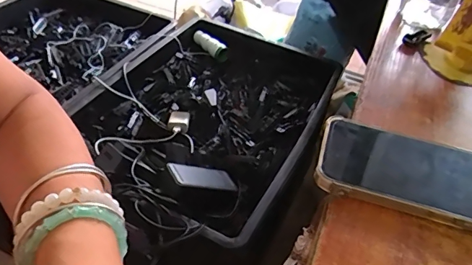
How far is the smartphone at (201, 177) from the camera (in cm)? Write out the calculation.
Edge pixels: (170, 173), (234, 183)
Actual span across the line of sight ~ 10.8 cm
Span in the image = sqrt((234 - 170)**2 + (183 - 173)**2) = 65 px
Focal length ~ 420 px
Distance from the camera = focal length * actual span / span in the image = 420 * 10.8 / 65 = 69.8 cm
